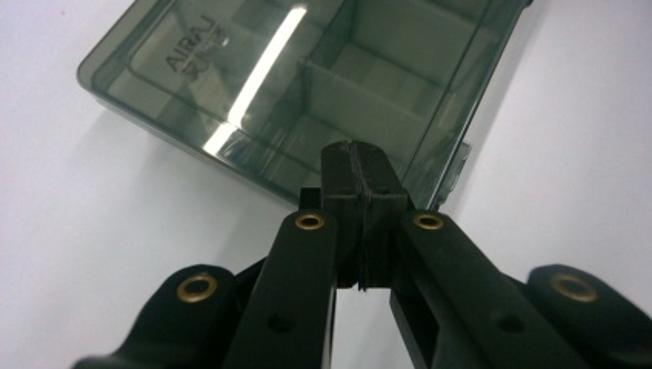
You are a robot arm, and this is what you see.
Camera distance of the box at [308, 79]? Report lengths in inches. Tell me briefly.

The depth of the box at [308, 79] is 5.2 in.

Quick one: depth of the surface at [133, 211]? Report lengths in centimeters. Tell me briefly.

Looking through the camera, the surface at [133, 211] is about 15.3 cm away.

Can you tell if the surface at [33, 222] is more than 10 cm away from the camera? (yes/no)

yes

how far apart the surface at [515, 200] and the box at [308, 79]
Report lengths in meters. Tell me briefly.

The 3D distance between the surface at [515, 200] and the box at [308, 79] comes to 0.115 m.

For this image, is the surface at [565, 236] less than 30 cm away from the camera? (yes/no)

yes

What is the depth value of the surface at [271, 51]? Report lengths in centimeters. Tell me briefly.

Relative to the camera, the surface at [271, 51] sits at a depth of 13.0 cm.

